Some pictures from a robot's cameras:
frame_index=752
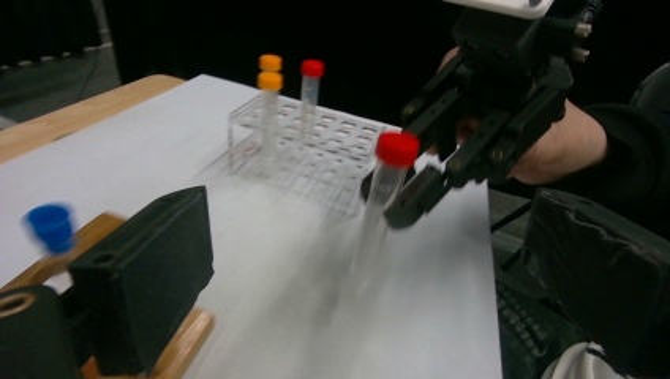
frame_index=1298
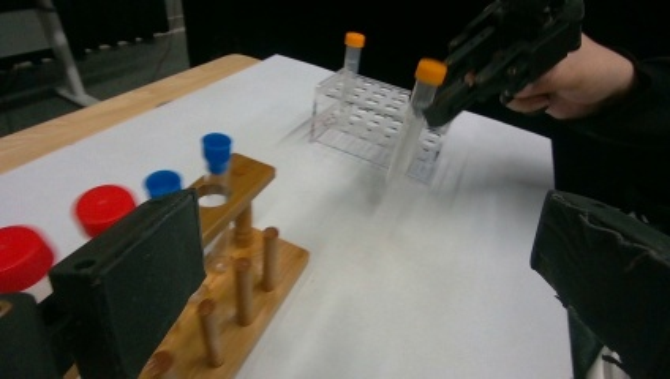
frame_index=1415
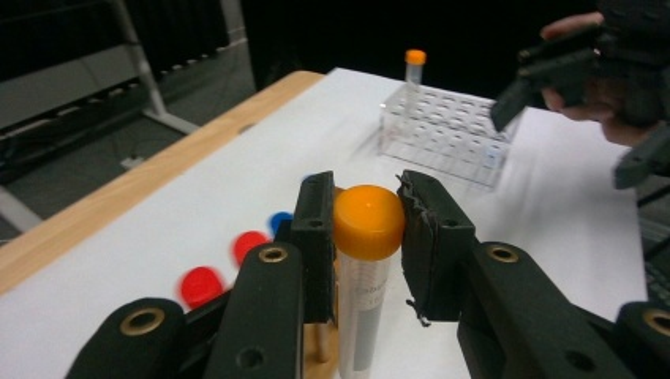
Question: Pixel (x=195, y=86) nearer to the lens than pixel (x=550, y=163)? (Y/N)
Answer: N.

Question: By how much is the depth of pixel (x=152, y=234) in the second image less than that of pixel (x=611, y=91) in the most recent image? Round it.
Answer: 0.19 metres.

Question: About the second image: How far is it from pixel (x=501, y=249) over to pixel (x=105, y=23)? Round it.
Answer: 2.49 metres.

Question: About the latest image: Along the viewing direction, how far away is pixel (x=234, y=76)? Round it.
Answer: 2.22 metres.

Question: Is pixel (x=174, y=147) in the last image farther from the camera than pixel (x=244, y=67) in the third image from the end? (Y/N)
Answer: N.

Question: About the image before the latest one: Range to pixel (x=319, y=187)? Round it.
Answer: 0.36 metres.

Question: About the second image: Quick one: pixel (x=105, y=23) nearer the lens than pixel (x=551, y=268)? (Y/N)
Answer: N.

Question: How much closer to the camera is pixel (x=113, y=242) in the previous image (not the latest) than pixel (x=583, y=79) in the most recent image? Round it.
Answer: 0.19 metres.

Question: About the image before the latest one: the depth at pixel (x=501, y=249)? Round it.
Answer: 0.33 metres.

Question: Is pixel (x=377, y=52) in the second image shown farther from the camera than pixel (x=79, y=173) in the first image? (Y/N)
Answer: Y.

